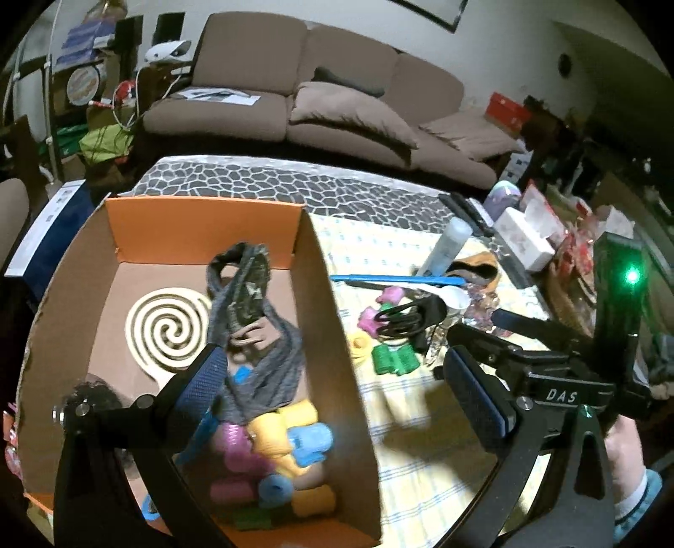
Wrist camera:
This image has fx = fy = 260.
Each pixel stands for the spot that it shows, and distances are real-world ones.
direct distance the spot at <530, 246>–the spot at <431, 84> = 147.5 centimeters
real distance the grey cloth @ <265, 362> to the orange cardboard box @ <202, 219> = 16.0 centimeters
estimated 3D distance, the spot at <367, 77> to the spiral coil @ <168, 329> = 164.6 centimeters
depth to the grey cloth @ <265, 362> = 21.0 centimeters
the orange cardboard box @ <202, 219> observed depth = 24.7 centimeters
depth of the spot at <367, 77> = 124.0 centimeters
line length the spot at <441, 440> to the spot at <395, 65> = 181.1 centimeters
the spot at <431, 84> camera depth = 133.4 centimeters
